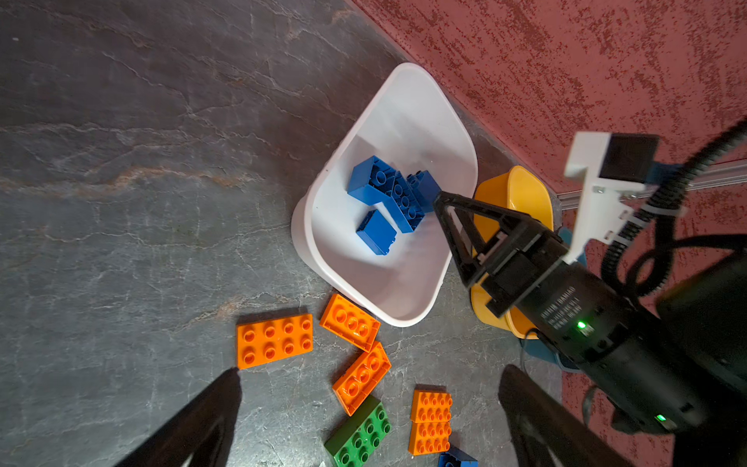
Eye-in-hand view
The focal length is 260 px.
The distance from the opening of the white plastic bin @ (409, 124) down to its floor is 2.5 inches.
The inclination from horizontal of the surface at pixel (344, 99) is 0°.
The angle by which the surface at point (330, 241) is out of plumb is 89°.
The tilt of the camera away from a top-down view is 38°.
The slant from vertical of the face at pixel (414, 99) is 8°.
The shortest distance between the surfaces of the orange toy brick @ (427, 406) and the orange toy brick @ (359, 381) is 2.5 inches.
